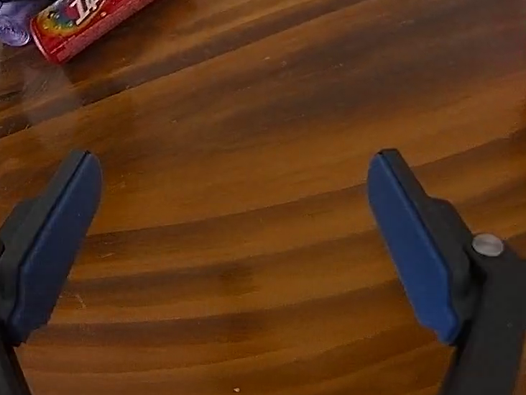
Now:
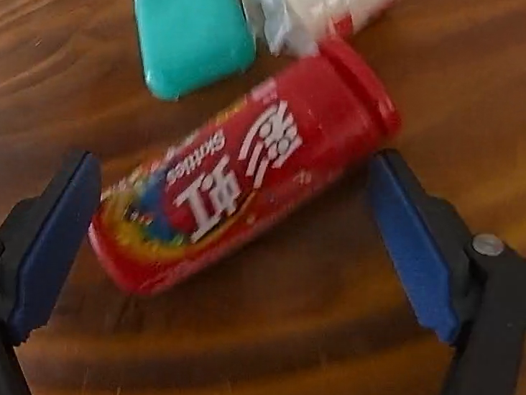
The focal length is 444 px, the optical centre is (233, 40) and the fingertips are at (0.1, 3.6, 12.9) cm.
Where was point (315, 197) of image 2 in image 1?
[135, 8]
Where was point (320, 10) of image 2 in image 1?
out of view
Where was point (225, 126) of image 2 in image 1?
out of view
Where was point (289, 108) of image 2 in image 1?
out of view
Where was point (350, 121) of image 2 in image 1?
out of view
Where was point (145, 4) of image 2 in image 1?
out of view
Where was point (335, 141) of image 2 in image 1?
out of view
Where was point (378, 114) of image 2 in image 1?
out of view
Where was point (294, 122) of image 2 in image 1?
out of view
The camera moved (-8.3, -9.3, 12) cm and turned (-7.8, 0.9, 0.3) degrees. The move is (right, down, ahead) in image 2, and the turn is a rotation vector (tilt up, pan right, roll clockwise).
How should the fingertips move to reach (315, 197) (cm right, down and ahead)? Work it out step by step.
In image 1: (135, 8)
Lens distortion: small
Without the rotation = (135, 8) rotated by (7.8, -0.9, -0.3) degrees = (125, -53)
Shift in y = -53 − 197 = -250 px
Pixels from centre = -53 − 40 = -93 px
Depth = (focal length × move down − pixels from centre × move ahead) ÷ shift = (444 × (-9.3) − (-93) × 12) ÷ (-250) = (-4129.2 − (-1116)) ÷ (-250) = -3013.2 ÷ (-250) = 12.1 cm
Right of the camera ≈ 2.4 cm
Down from the camera ≈ 4.5 cm
Offset = (right, down, depth) − fingertips = (2.4, 4.5, 12.1) − (0.1, 3.6, 12.9) = (2.3, 0.9, -0.8) cm
Between the fingers? maybe
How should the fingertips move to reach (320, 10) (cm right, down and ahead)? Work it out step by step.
In image 1: out of view, so can't triangulate
Depth ≈ 12.8 cm
Right of the camera = (x − centre x) × depth ÷ focal length = (320 − 233) × 12.8 ÷ 444 = 2.5 cm
Down from the camera = (y − centre y) × depth ÷ focal length = (10 − 40) × 12.8 ÷ 444 = -0.9 cm
Offset = (right, down, depth) − fingertips = (2.5, -0.9, 12.8) − (0.1, 3.6, 12.9) = (2.4, -4.5, -0.1) cm
Between the fingers? no
